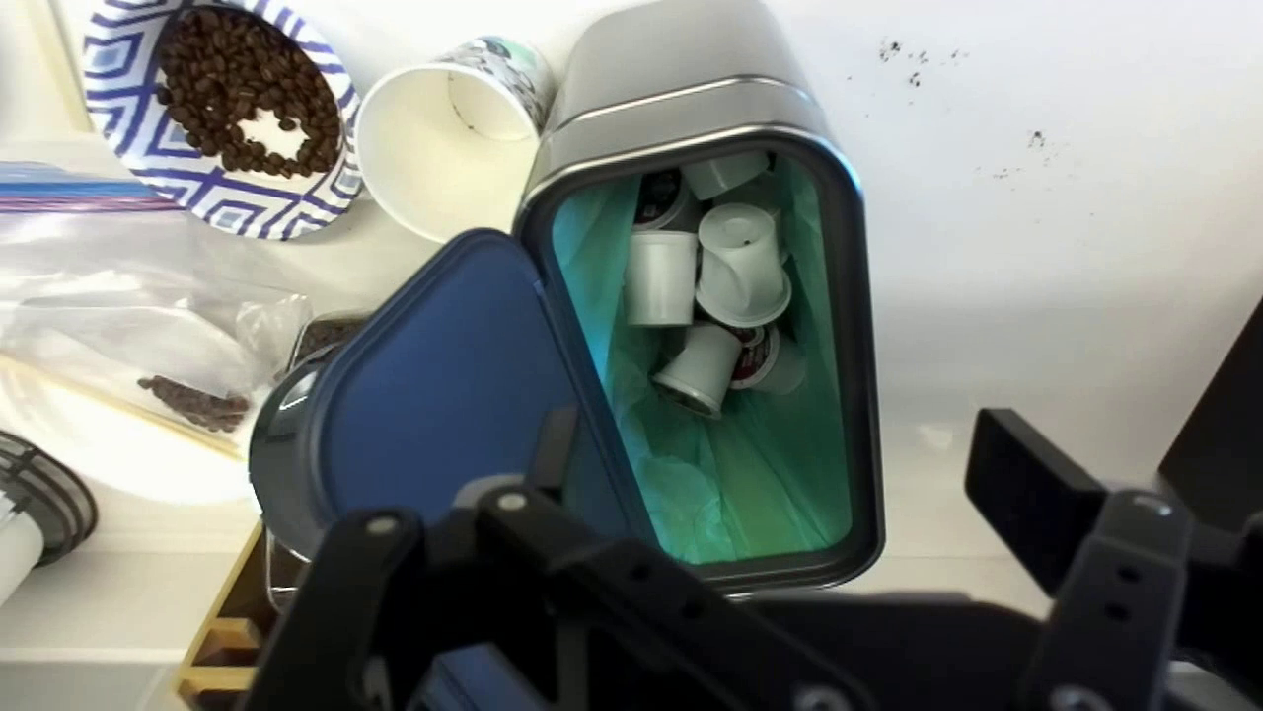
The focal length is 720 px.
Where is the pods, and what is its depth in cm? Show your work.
Pixel: (741, 262)
Opposite edges: (742, 328), (746, 204)
Apparent size = √((746 − 742)² + (328 − 204)²) = 124 px
Real size ≈ 6.1 cm
Depth = focal length × real size / apparent size = 720 × 6.1 / 124 = 35.4 cm
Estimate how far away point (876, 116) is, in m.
0.432
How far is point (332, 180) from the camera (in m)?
0.441
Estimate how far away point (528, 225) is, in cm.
24.8
